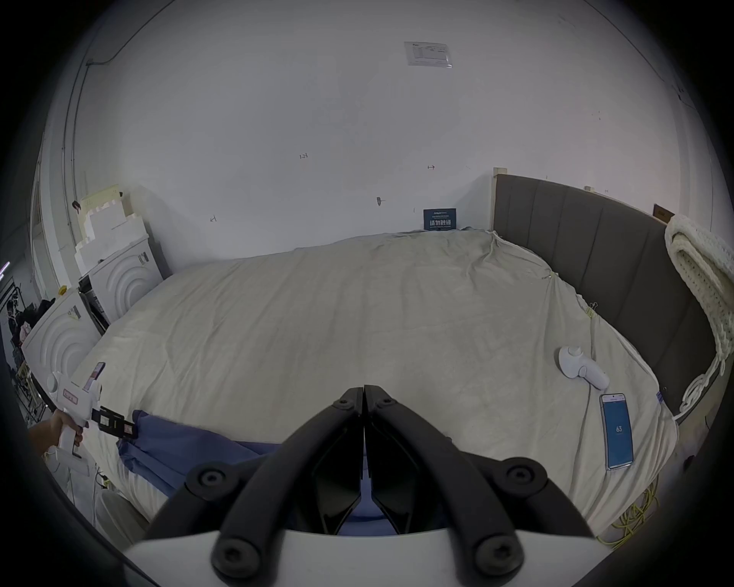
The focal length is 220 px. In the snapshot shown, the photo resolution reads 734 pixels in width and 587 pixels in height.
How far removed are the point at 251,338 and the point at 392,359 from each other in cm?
35.0

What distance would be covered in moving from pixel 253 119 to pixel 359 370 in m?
1.238

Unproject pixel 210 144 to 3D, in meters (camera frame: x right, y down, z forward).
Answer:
(-0.880, -0.838, 0.808)

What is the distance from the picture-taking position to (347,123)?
0.814m

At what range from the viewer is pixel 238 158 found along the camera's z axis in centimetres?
87.6

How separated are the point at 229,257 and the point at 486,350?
140.3cm

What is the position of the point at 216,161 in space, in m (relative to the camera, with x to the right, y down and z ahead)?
(-0.841, -0.737, 0.871)

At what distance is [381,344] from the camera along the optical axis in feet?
1.436

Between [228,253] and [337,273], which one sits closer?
[337,273]

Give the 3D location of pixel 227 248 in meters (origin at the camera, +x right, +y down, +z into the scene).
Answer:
(-0.865, -0.282, 1.149)

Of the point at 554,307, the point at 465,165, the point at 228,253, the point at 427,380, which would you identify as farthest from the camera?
the point at 228,253

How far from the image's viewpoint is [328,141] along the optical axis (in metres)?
0.863

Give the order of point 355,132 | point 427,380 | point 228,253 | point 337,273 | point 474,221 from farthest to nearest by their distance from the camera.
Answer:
point 228,253, point 474,221, point 355,132, point 337,273, point 427,380

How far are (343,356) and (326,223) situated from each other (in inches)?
33.06

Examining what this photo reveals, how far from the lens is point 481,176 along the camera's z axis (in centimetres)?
92.0

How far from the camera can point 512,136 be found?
30.61 inches

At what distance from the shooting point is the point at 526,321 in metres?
0.408

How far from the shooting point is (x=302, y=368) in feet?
1.331

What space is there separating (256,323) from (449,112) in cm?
120.4

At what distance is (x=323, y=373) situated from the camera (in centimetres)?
39.0

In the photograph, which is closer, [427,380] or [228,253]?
[427,380]

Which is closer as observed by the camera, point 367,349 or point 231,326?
point 367,349

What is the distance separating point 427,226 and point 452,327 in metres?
0.770
